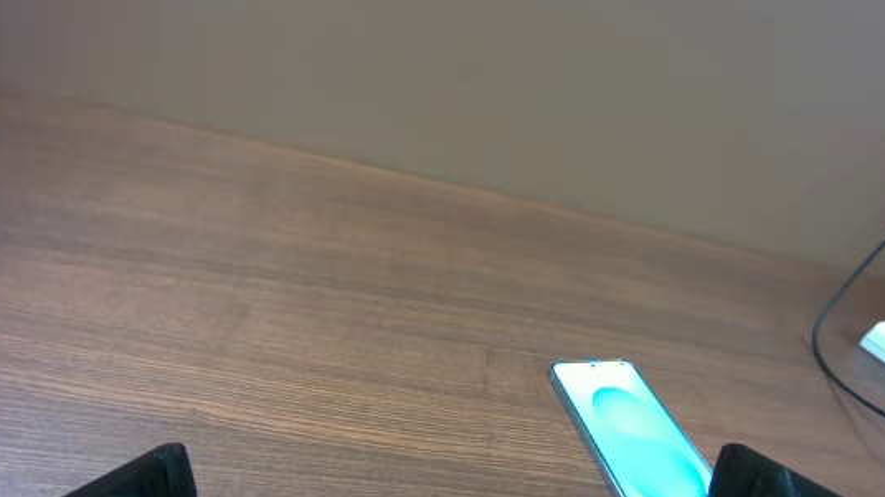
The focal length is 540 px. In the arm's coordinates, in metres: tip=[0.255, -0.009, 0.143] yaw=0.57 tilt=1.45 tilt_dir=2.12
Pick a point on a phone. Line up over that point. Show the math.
Phone: pixel (649, 461)
Going straight down, the gripper lands: below the picture
Gap right in the picture ≈ 0.155 m
Gap up in the picture ≈ 0.148 m
Picture right, in the arm's axes = (cos(yaw), sin(yaw)) = (cos(0.57), sin(0.57)) = (0.842, 0.540)
Picture up, in the arm's axes = (-sin(yaw), cos(yaw)) = (-0.540, 0.842)
Move = gap right × picture right + gap up × picture up = 0.155 × (0.842, 0.540) + 0.148 × (-0.540, 0.842) = (0.051, 0.208) m
Goal = tip + move = (0.255, -0.009) + (0.051, 0.208) = (0.306, 0.199) m
Distance to move = √(0.051² + 0.208²) = 0.214 m
Already lined up (within 0.02 m)? 0.214 ≥ 0.02, so no
